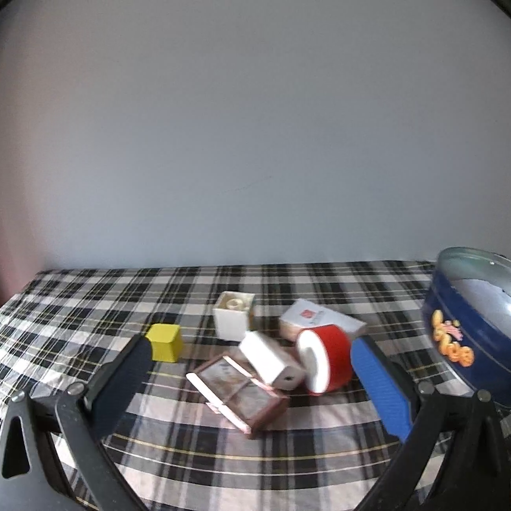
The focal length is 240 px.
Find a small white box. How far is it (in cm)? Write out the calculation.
Pixel: (232, 307)
Opposite edges: (230, 340), (235, 291)
Size in pixels = √((235 - 230)² + (340 - 291)²) = 49 px
Actual size ≈ 4.8 cm
Distance = focal length × actual size / size in pixels = 240 × 4.8 / 49 = 23.5 cm
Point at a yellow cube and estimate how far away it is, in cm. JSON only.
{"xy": [167, 344], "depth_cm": 19.8}
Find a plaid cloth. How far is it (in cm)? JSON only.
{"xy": [324, 453], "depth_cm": 12.4}
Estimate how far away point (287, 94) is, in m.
0.271
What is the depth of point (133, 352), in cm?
8.4
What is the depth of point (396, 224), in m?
0.350
